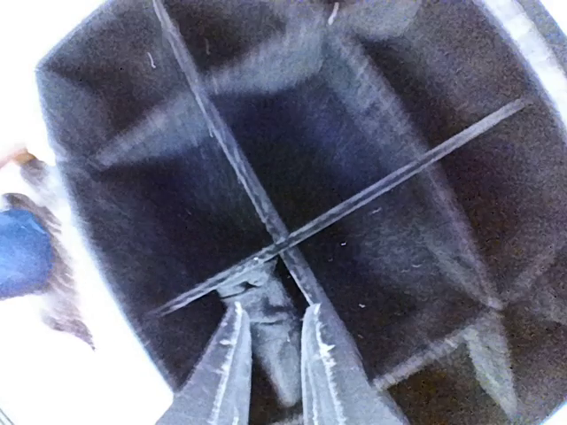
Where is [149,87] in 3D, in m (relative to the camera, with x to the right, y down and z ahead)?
(-0.091, -0.091, 0.194)

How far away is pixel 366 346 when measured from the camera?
16.7 cm

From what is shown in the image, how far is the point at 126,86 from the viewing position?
7.55 inches

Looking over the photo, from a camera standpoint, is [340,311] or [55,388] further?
[55,388]

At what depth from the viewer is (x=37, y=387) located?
8.62 inches

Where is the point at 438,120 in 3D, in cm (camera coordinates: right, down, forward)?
(10.8, -6.1, 17.4)

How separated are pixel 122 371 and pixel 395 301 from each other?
0.706ft

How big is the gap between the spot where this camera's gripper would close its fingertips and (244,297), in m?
0.083

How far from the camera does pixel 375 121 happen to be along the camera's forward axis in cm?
14.9

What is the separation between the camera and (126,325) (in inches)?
4.79

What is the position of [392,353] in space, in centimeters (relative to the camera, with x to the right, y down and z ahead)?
(6.3, 7.5, 14.2)

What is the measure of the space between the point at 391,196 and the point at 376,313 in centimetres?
7.5

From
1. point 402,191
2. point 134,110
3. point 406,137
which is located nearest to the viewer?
point 406,137

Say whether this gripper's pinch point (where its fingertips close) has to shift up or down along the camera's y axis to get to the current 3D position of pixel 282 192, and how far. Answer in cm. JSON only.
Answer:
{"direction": "up", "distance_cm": 4.3}

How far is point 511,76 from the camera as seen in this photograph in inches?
4.50

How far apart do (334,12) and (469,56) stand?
0.269ft

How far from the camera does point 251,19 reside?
6.70 inches

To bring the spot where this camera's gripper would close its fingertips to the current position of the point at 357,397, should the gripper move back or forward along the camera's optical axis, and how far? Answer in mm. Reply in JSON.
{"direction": "back", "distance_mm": 36}

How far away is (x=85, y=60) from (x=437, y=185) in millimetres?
217

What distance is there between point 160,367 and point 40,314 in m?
0.193

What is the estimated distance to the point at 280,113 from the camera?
0.610 ft

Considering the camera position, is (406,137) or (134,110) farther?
(134,110)

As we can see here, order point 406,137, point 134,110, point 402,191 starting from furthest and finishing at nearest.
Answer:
point 134,110 > point 402,191 > point 406,137

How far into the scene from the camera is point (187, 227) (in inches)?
7.65

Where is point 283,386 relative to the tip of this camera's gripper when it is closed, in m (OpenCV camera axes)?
(0.004, 0.067, 0.071)

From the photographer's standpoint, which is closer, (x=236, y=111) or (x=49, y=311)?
(x=236, y=111)

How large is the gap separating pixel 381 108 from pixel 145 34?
5.95 inches
